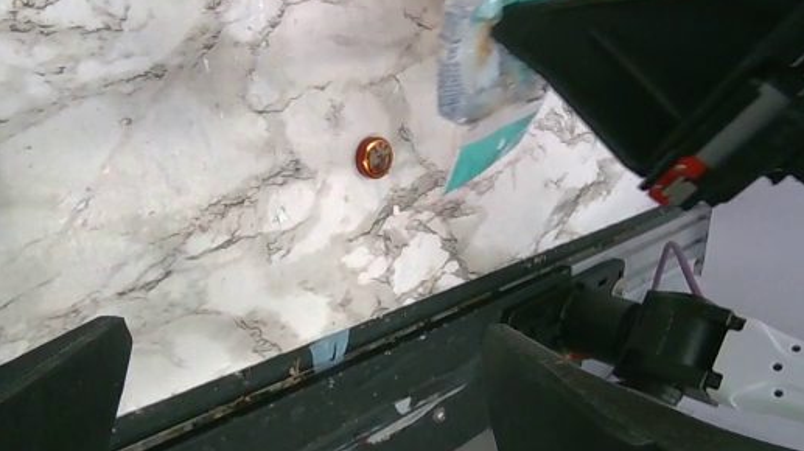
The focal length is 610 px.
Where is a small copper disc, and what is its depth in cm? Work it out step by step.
Position in the image: (374, 157)
Opposite edges: (374, 137), (374, 178)
Size in pixels = 178 - 137 = 41 px
True size ~ 2.5 cm
Depth = focal length * true size / size in pixels = 610 * 2.5 / 41 = 37.2 cm
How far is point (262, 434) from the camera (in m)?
0.39
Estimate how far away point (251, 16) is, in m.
0.31
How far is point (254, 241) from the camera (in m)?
0.35
